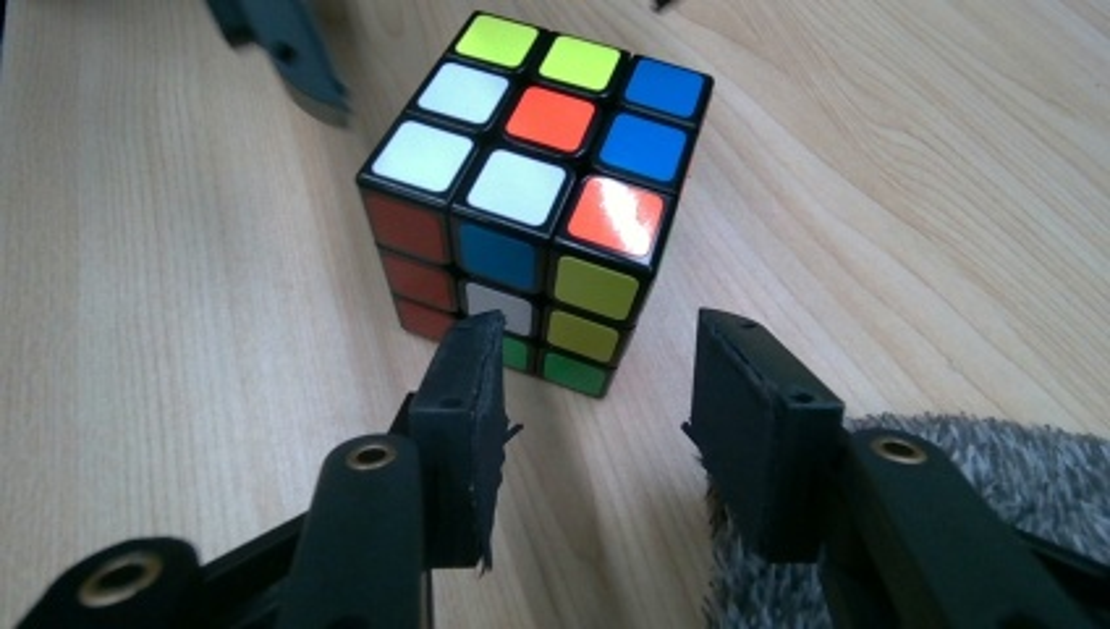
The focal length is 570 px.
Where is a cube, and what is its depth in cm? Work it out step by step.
Position in the image: (537, 197)
Edges: (379, 144), (667, 240)
Span in pixels = sqrt((667 - 379)**2 + (240 - 144)**2) = 304 px
Physical span ~ 4.6 cm
Depth = focal length * physical span / span in pixels = 570 * 4.6 / 304 = 8.6 cm
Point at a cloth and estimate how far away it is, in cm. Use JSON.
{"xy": [1032, 483], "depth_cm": 10.4}
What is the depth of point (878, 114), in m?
0.207
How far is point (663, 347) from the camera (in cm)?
15.2
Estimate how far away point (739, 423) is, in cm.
8.0
